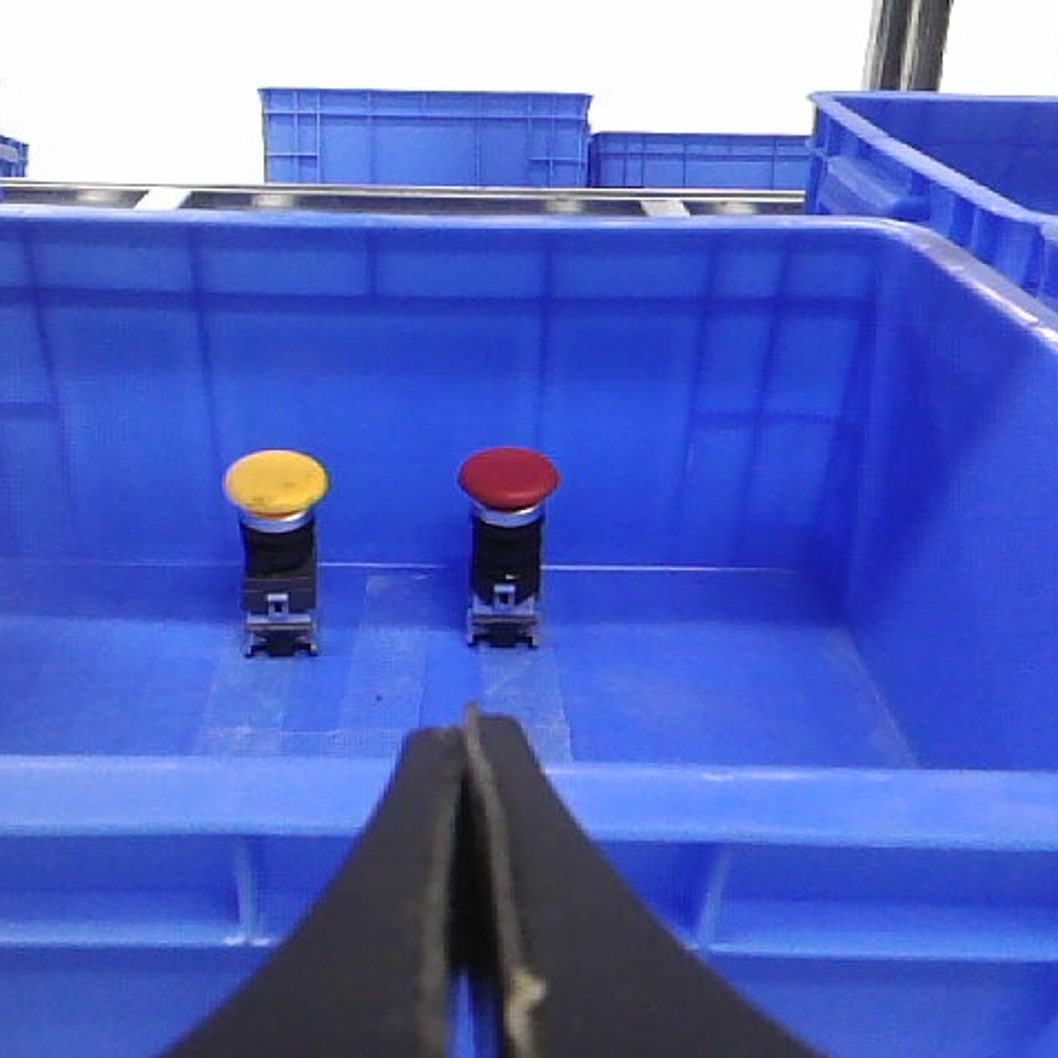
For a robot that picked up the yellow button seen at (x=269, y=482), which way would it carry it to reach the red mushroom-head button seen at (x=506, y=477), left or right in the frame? Right
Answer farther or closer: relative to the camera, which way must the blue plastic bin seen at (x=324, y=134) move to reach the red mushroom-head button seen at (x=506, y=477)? Closer
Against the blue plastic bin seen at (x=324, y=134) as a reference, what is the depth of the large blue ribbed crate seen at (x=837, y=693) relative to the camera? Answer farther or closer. Closer
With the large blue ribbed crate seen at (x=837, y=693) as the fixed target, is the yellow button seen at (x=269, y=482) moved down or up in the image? Down
